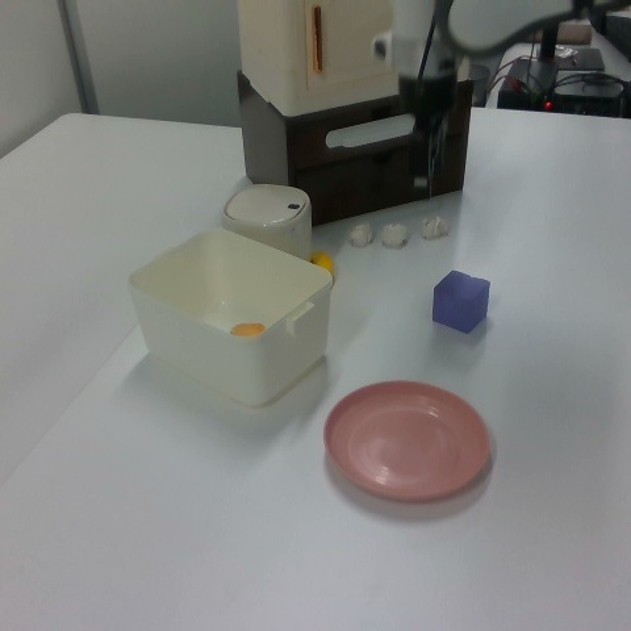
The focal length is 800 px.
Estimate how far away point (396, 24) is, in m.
0.980
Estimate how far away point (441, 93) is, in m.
1.011
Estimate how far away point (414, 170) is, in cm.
105.4
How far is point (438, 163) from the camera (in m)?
1.155
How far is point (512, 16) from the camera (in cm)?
82.8
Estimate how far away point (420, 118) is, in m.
1.034
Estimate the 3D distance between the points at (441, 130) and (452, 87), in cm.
6.0
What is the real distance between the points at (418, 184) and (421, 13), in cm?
22.2
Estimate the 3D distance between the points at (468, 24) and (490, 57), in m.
0.052
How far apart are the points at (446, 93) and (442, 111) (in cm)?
2.2
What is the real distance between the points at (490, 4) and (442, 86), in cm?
18.3
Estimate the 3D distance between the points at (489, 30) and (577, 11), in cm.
8.7
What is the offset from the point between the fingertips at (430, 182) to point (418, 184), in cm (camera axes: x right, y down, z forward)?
-2.7, 1.3, -5.6
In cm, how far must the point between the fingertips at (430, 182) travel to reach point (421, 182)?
6.5
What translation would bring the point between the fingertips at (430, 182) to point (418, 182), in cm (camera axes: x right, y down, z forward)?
-2.7, 1.0, -5.8
